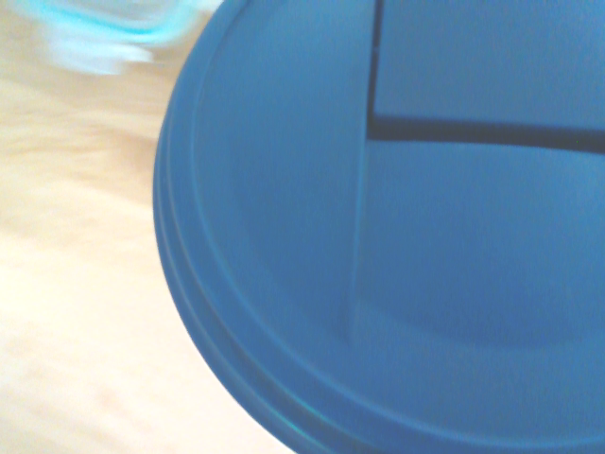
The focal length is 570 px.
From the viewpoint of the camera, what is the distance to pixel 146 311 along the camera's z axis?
407 mm

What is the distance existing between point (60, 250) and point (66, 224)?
0.019 m

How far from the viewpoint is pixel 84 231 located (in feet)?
1.387

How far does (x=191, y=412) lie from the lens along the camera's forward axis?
15.33 inches

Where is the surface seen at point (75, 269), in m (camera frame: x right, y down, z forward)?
(-0.164, 0.034, 0.415)

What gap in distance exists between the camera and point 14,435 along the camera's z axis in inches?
15.10

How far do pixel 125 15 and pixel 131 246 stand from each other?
18.7 centimetres

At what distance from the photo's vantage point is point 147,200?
16.84 inches

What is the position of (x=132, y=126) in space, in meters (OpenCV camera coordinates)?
(-0.131, -0.073, 0.442)

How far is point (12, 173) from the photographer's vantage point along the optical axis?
17.09 inches

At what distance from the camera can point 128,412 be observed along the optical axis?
38.9 centimetres

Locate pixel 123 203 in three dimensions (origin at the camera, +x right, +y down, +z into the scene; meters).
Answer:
(-0.134, -0.013, 0.427)

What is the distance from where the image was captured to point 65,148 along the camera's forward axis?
0.439 metres

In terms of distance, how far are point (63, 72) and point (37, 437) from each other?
0.271 meters

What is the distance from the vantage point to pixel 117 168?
43.4 cm

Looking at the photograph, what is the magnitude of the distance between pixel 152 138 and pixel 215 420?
21.1 cm

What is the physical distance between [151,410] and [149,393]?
0.011 meters

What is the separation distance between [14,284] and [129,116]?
0.148 metres
